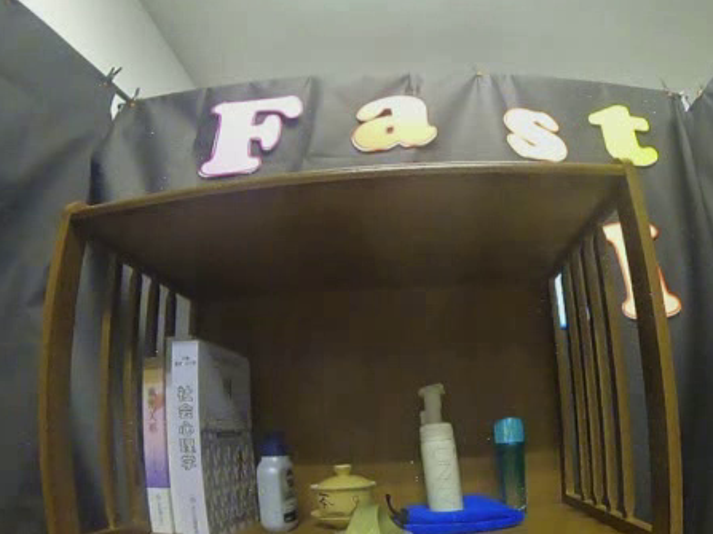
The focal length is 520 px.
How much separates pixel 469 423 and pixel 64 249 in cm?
55.9

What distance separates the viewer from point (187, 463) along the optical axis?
48.6 cm

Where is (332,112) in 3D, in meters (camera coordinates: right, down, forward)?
(-0.088, -0.556, 1.569)

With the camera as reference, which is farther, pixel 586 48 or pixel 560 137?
pixel 586 48

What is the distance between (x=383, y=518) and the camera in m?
0.38

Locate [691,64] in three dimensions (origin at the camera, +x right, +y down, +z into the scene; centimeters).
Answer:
(134.7, -111.6, 177.8)

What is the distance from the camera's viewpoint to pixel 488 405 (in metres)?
0.67

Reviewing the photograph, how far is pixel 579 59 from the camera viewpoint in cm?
192.0

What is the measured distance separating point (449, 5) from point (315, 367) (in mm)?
1913

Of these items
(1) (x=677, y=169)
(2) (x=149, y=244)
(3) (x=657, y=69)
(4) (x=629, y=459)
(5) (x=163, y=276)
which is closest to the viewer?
(4) (x=629, y=459)

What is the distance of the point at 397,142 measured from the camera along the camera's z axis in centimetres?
148.7

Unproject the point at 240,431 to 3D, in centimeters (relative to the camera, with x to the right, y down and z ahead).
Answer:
(-14.9, 22.3, 60.4)

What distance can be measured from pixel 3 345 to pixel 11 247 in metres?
0.26

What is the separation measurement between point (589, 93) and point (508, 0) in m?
0.69

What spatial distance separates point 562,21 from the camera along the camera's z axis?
186.4 centimetres

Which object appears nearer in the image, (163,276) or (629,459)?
(629,459)

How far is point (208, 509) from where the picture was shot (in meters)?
0.47

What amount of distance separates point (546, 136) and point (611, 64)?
2.810ft

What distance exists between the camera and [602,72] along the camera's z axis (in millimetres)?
1909

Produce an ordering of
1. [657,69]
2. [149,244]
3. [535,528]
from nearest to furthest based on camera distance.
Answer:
[535,528] → [149,244] → [657,69]

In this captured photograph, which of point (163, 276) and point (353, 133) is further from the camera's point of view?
point (353, 133)

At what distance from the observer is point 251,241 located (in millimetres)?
575

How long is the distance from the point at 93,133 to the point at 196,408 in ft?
4.23
